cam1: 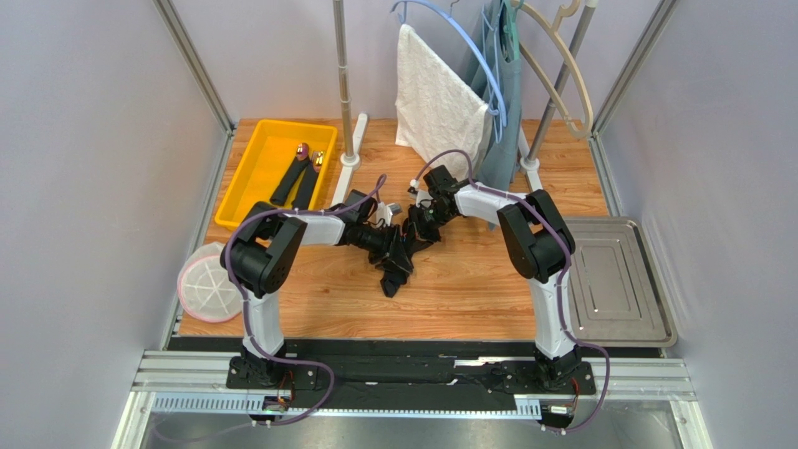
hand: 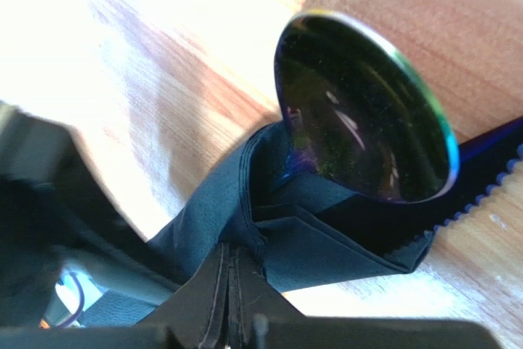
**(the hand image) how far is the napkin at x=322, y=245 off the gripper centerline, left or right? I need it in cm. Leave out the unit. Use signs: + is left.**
-2.7

